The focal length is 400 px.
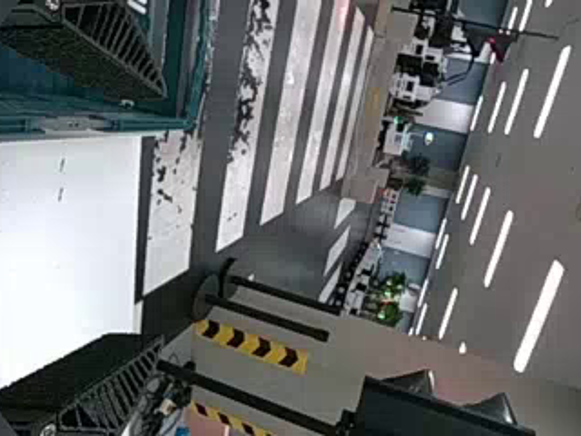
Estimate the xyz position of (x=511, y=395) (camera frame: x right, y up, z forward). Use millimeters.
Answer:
(1450, -1166, 2488)

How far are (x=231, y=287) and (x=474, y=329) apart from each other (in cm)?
455.2

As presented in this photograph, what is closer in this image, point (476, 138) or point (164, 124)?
point (164, 124)

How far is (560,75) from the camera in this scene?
510.8 centimetres

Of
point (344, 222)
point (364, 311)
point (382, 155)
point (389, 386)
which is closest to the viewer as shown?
point (389, 386)

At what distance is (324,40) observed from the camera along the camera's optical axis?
3711 millimetres

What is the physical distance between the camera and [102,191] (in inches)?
22.21

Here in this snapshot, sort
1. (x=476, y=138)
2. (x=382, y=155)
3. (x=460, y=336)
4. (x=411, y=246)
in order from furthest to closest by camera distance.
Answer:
(x=411, y=246)
(x=476, y=138)
(x=382, y=155)
(x=460, y=336)

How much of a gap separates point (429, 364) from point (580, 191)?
240.8 cm

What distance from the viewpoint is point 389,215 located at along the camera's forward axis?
14.35m

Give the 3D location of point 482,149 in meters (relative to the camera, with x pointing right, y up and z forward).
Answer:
(5.030, 1.789, 10.000)

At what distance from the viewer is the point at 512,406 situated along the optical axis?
2385mm

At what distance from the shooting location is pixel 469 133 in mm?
13335

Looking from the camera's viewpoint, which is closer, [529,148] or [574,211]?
[574,211]

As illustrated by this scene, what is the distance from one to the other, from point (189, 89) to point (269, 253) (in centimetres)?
344.0

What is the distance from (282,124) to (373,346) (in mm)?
1872

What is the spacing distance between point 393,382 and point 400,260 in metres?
13.46

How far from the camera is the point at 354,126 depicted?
20.742 ft

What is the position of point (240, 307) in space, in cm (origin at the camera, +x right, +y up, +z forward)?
(-31.8, -58.3, 257.9)

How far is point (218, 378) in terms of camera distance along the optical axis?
8.959 feet

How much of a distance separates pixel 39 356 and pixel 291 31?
288.5 centimetres

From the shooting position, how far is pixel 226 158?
2.51 meters
